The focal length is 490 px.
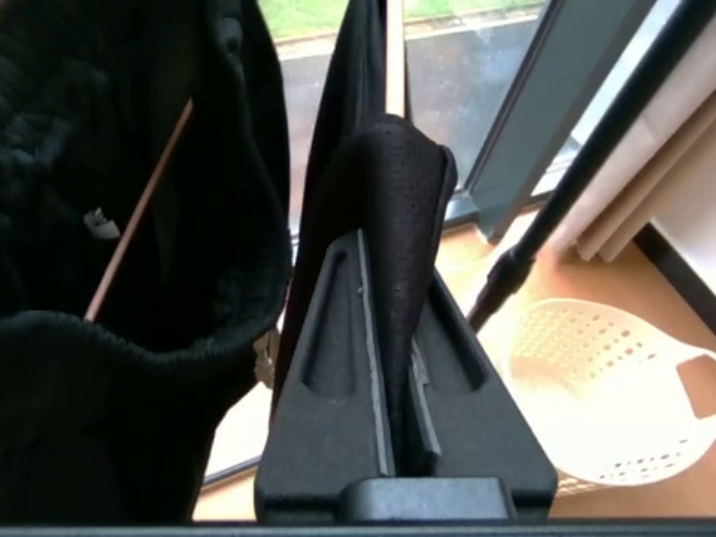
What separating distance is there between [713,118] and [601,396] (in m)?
0.640

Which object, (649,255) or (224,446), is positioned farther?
(649,255)

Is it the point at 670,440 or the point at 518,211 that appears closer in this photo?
the point at 670,440

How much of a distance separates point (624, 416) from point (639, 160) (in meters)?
0.585

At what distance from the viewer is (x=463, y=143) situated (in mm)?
1337

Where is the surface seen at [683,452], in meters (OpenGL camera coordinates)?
(0.598, -0.339, -0.906)

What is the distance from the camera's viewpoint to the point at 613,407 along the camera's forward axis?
3.620 feet

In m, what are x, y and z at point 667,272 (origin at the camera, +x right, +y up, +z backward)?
(0.896, -0.011, -1.432)

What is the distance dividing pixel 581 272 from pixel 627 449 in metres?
0.555

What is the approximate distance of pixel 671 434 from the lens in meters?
0.972

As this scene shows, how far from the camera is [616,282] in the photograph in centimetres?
143.0

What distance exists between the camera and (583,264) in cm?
145.5

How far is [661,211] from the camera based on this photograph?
1378mm

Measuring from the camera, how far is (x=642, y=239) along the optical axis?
146.2 cm

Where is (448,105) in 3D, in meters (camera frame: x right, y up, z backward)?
(0.214, 0.392, -1.166)

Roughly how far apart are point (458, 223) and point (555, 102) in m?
0.468

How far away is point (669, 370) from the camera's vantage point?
0.997m

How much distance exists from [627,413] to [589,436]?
0.096 meters

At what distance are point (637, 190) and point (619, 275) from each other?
323mm

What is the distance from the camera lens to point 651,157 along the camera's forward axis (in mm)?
1132
